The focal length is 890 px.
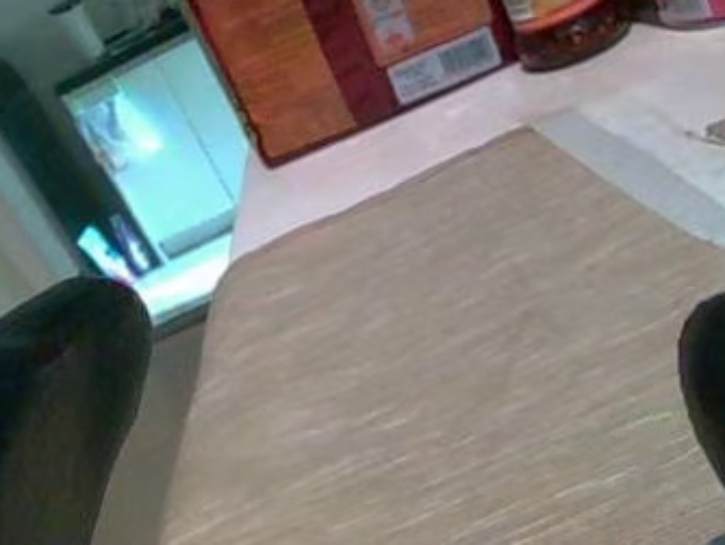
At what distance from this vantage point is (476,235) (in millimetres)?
334

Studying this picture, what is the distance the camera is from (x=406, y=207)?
0.390m

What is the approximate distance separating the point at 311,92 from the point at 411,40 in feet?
0.217

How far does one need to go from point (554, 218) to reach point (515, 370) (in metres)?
0.090

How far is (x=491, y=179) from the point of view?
37.4 centimetres

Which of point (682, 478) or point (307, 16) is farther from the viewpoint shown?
point (307, 16)

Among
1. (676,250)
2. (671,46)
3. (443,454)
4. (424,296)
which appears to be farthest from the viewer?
(671,46)

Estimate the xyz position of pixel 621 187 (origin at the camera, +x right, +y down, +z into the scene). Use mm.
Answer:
(92, -30, 314)

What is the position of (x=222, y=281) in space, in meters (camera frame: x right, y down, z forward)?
(-0.065, 0.004, 0.409)

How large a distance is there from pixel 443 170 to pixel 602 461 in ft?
0.760

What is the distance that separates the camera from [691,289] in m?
0.241

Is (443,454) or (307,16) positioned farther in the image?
(307,16)

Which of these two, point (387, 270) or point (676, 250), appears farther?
point (387, 270)

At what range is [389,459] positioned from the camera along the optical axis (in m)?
0.235

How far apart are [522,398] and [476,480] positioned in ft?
0.099

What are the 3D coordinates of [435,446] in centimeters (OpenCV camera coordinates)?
(1.9, 4.6, 23.2)

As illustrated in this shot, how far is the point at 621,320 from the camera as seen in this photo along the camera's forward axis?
0.797 feet

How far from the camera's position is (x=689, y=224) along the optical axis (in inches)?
10.67

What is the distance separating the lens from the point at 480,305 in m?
0.286

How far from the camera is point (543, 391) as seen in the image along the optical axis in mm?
231

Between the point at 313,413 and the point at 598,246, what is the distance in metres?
0.105

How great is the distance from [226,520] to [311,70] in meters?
0.326

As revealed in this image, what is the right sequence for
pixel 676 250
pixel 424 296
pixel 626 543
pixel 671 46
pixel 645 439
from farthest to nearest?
pixel 671 46
pixel 424 296
pixel 676 250
pixel 645 439
pixel 626 543
